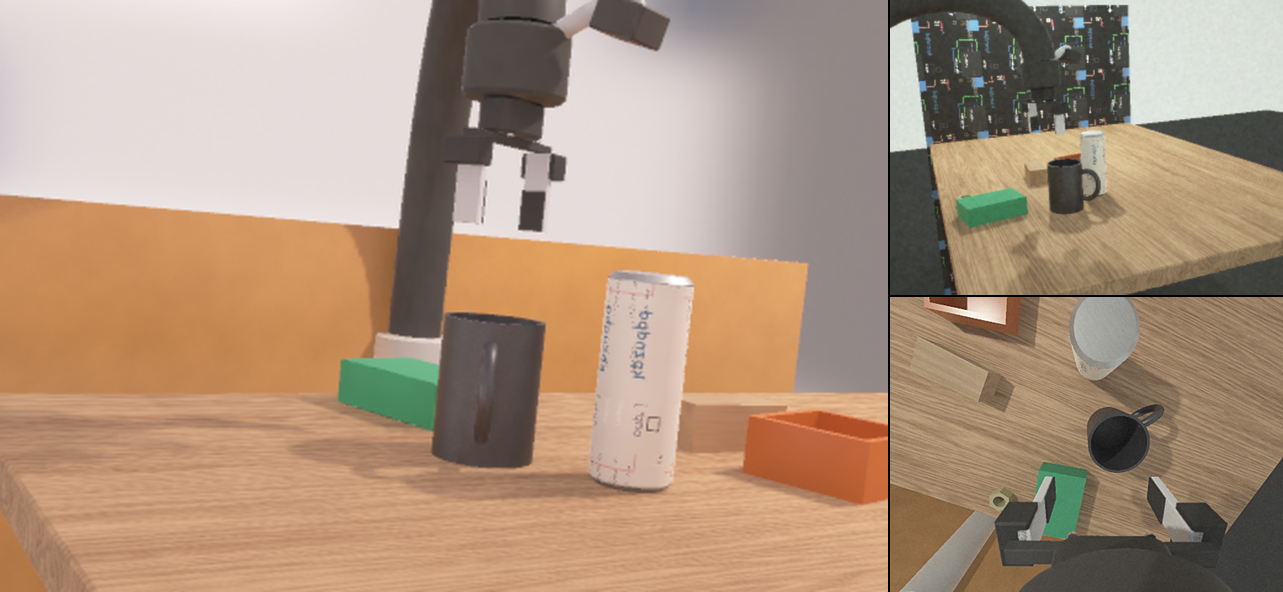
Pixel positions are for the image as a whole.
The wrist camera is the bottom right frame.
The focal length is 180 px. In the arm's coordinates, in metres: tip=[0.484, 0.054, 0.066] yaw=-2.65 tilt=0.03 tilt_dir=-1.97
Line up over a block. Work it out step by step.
Block: at (954, 370)
Spot straight below the gripper: (1092, 440)
Gap right in the picture ≈ -0.176 m
Gap up in the picture ≈ 0.101 m
Picture right, in the arm's axes = (cos(yaw), sin(yaw)) = (cos(-2.65), sin(-2.65)) = (-0.882, -0.472)
Picture up, in the arm's axes = (-sin(yaw), cos(yaw)) = (0.472, -0.882)
Move = gap right × picture right + gap up × picture up = -0.176 × (-0.882, -0.472) + 0.101 × (0.472, -0.882) = (0.203, -0.006) m
Target = tip + move = (0.484, 0.054) + (0.203, -0.006) = (0.687, 0.048) m
Length of the move = √(0.203² + (-0.006)²) = 0.203 m
Already lined up (within 0.02 m)? 0.203 ≥ 0.02, so no
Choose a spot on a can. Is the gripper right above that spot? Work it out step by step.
Can: at (1103, 334)
Spot straight below the gripper: (1092, 440)
Gap right in the picture ≈ 0.001 m
Gap up in the picture ≈ 0.113 m
Picture right, in the arm's axes = (cos(yaw), sin(yaw)) = (cos(-2.65), sin(-2.65)) = (-0.882, -0.472)
Picture up, in the arm's axes = (-sin(yaw), cos(yaw)) = (0.472, -0.882)
Move = gap right × picture right + gap up × picture up = 0.001 × (-0.882, -0.472) + 0.113 × (0.472, -0.882) = (0.052, -0.100) m
Target = tip + move = (0.484, 0.054) + (0.052, -0.100) = (0.536, -0.046) m
Length of the move = √(0.052² + (-0.100)²) = 0.113 m
Lined up (within 0.02 m)? 0.113 ≥ 0.02, so no
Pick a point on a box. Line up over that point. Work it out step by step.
Box: at (1066, 497)
Spot straight below the gripper: (1092, 440)
Gap right in the picture ≈ -0.043 m
Gap up in the picture ≈ -0.084 m
Picture right, in the arm's axes = (cos(yaw), sin(yaw)) = (cos(-2.65), sin(-2.65)) = (-0.882, -0.472)
Picture up, in the arm's axes = (-sin(yaw), cos(yaw)) = (0.472, -0.882)
Move = gap right × picture right + gap up × picture up = -0.043 × (-0.882, -0.472) + (-0.084) × (0.472, -0.882) = (-0.002, 0.094) m
Target = tip + move = (0.484, 0.054) + (-0.002, 0.094) = (0.482, 0.148) m
Length of the move = √((-0.002)² + 0.094²) = 0.094 m
Already lined up (within 0.02 m)? 0.094 ≥ 0.02, so no
